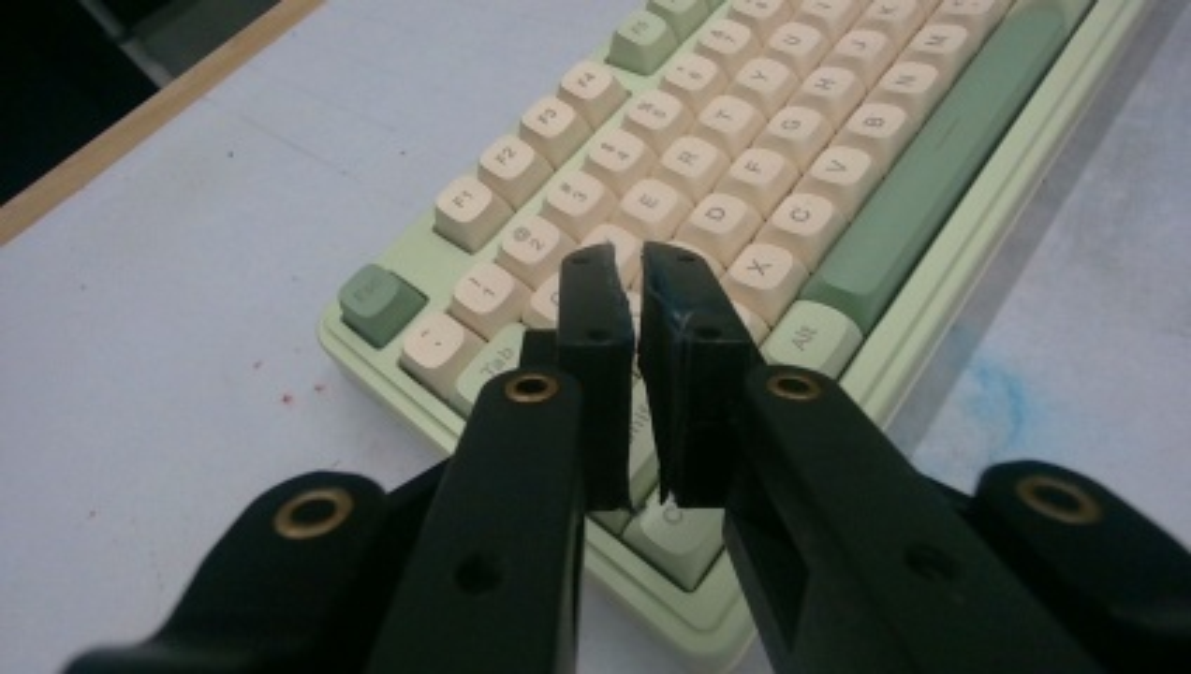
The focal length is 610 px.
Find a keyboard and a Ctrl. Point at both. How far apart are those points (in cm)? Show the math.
Keyboard: pixel (816, 139), depth ≈ 16.8 cm
Ctrl: pixel (383, 301), depth ≈ 16.4 cm
Offset in the image plane ≈ 12.6 cm
Depth offset = 16.8 - 16.4 = 0.4 cm
Straight-line distance = √(offset in the image plane² + depth offset²) = √(12.6² + 0.4²) = 12.6 cm
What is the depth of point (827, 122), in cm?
17.1
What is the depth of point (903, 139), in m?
0.163
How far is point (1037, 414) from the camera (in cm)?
14.2
